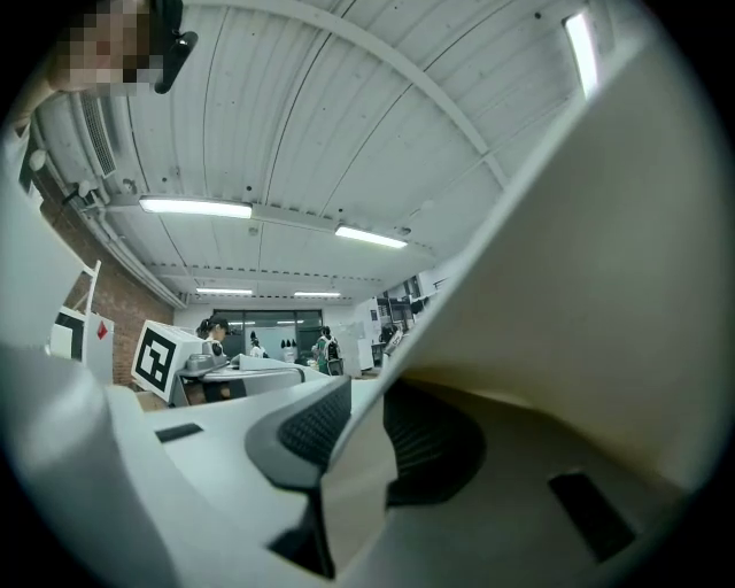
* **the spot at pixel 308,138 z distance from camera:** 123 cm
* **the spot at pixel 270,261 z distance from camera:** 312 cm
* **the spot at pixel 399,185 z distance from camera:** 195 cm
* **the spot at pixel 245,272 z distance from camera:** 327 cm
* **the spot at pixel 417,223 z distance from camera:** 275 cm
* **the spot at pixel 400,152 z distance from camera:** 151 cm
